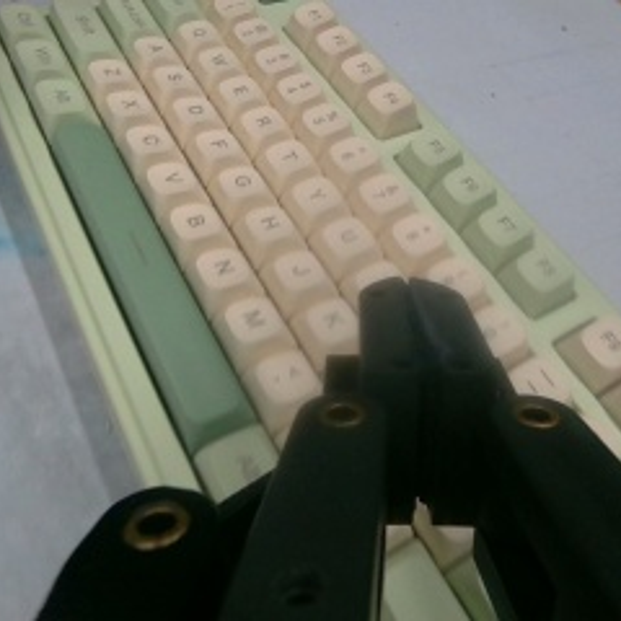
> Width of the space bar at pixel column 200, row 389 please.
About 1.7 cm.
